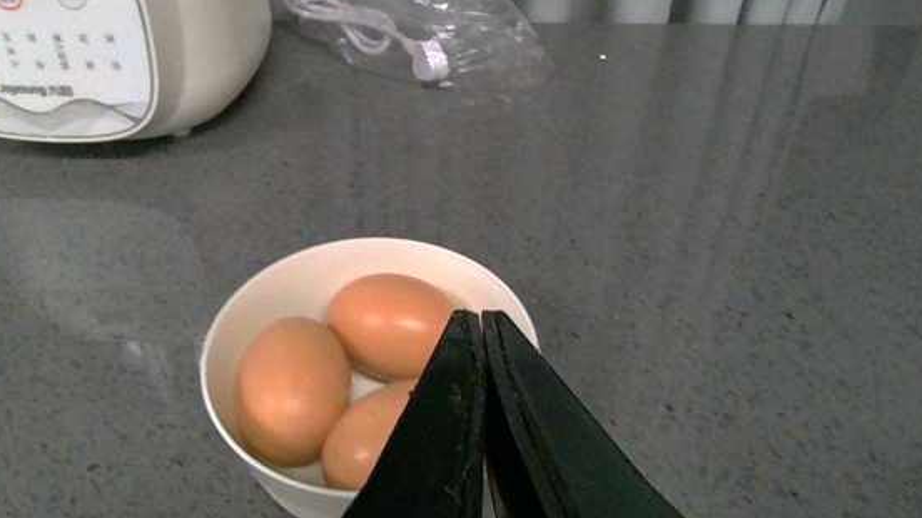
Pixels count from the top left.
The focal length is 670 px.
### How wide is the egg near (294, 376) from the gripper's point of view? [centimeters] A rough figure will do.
4 cm.

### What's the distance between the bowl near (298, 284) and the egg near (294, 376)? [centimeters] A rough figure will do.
5 cm.

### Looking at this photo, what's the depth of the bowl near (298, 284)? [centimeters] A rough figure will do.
27 cm.

